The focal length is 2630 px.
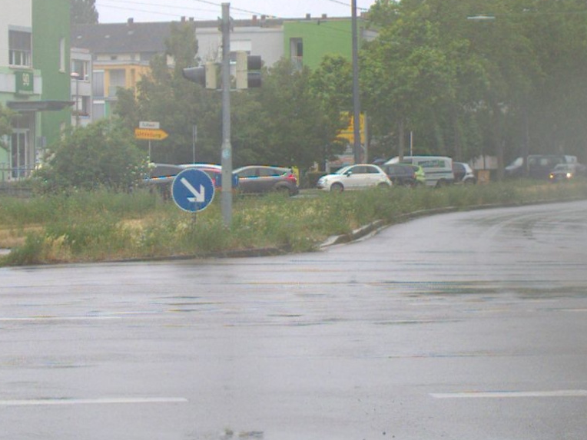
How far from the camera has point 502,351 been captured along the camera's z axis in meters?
19.2

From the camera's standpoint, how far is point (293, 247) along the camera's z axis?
1438 inches

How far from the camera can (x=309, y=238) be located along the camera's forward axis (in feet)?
124

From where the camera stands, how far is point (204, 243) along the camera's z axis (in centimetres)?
3577
